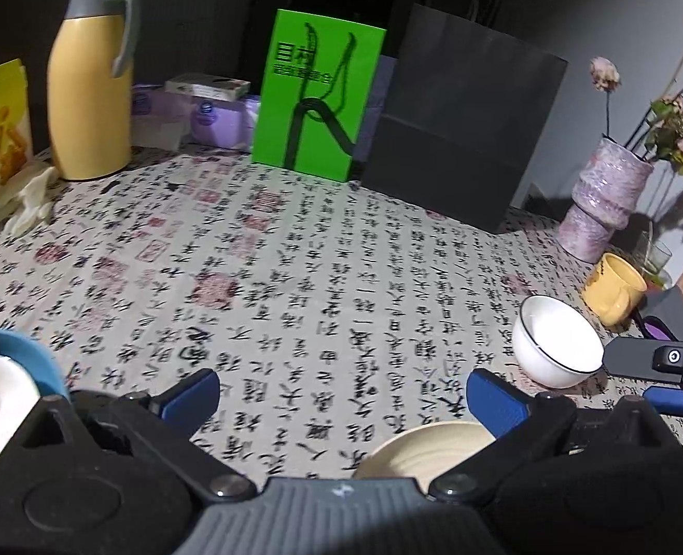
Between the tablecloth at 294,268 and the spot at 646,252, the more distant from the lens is the spot at 646,252.
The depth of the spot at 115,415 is 8.1 centimetres.
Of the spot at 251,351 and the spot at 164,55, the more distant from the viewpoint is the spot at 164,55.
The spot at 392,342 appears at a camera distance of 39.5 centimetres.
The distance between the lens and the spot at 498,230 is 68.1 centimetres.
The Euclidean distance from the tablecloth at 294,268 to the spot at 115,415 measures 37.7 centimetres.
